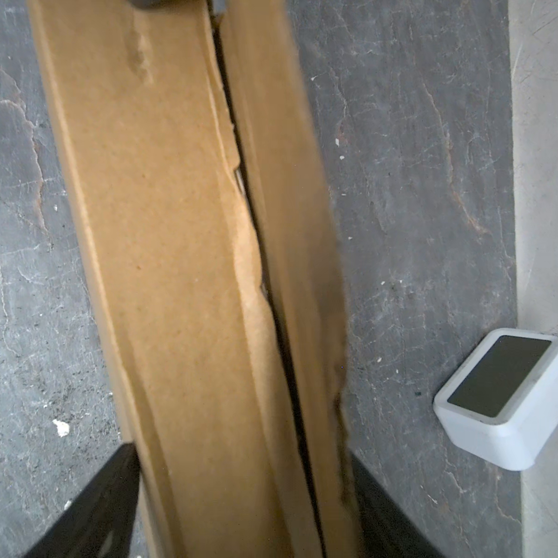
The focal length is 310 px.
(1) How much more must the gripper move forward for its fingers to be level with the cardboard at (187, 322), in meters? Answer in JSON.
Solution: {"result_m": 0.008}
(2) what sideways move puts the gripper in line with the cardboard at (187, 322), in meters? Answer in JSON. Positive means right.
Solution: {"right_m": -0.011}
